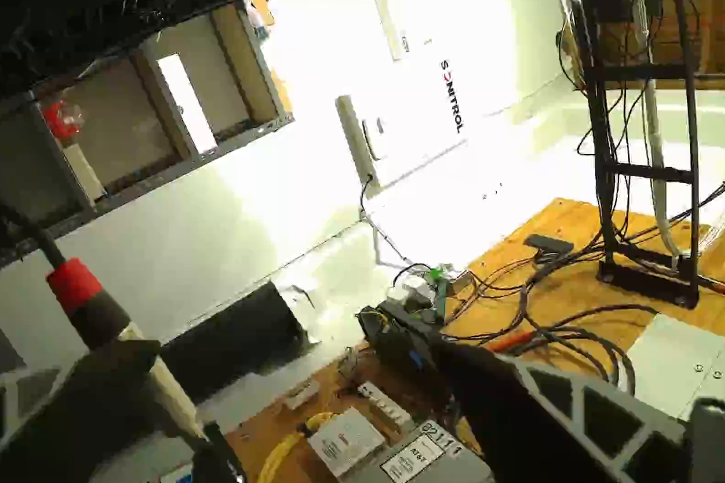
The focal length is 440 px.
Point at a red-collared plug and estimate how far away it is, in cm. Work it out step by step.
Pixel: (95, 313)
Edge pixels: (67, 316), (104, 290)
Apparent size = sqrt((104 - 67)**2 + (316 - 290)**2) = 45 px
True size ~ 1.4 cm
Depth = focal length * true size / apparent size = 440 * 1.4 / 45 = 13.7 cm
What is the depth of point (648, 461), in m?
0.057
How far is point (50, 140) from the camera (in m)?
1.253
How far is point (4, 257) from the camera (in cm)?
131.5
